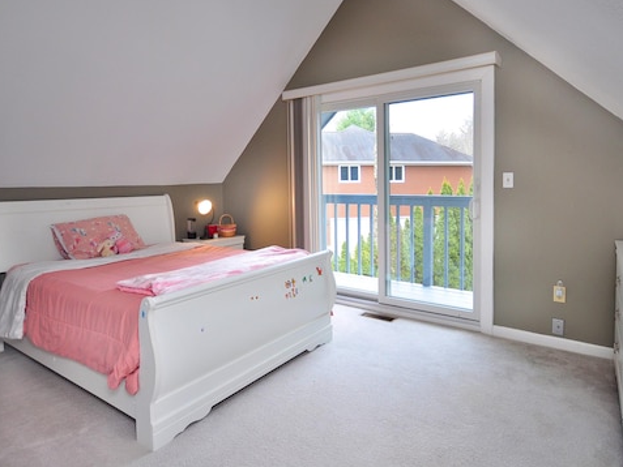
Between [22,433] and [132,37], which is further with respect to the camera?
[132,37]

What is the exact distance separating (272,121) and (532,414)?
3498 mm

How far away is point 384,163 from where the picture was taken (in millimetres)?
3810

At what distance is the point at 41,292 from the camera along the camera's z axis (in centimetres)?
279

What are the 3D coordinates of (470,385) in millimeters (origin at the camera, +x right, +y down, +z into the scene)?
(925, 880, 2487)

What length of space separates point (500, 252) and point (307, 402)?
1.81 metres

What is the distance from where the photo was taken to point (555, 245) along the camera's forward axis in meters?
2.92

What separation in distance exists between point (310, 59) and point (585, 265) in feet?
9.80

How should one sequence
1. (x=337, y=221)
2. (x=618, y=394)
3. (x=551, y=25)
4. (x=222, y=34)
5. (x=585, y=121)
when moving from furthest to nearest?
(x=337, y=221), (x=222, y=34), (x=585, y=121), (x=618, y=394), (x=551, y=25)

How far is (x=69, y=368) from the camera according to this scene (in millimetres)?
2610

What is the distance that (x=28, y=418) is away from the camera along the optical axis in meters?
2.36

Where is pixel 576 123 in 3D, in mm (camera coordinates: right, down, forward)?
(1745, -726, 2745)

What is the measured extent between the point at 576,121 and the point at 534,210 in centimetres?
64

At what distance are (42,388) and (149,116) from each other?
210 cm

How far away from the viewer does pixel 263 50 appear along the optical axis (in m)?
3.76

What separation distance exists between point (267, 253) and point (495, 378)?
5.58 feet

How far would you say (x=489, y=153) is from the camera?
123 inches

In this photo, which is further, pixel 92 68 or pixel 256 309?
pixel 92 68

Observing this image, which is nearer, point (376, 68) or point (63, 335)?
point (63, 335)

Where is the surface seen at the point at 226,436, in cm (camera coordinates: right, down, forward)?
(-40, 96, 211)

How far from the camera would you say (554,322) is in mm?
2963

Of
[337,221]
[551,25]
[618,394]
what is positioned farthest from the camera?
[337,221]

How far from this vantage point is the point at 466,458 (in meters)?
1.86
